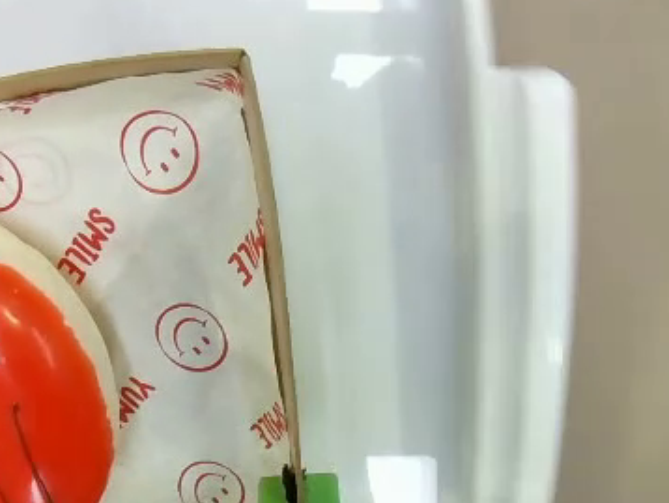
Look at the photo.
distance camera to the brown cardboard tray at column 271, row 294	5.5in
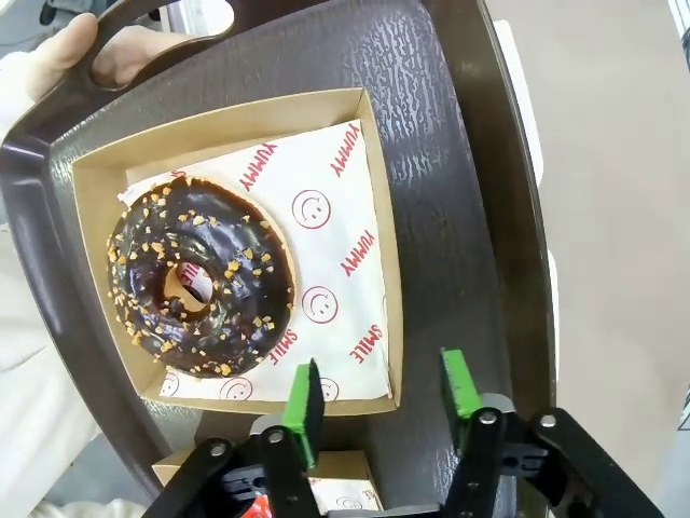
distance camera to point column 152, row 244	5.7in
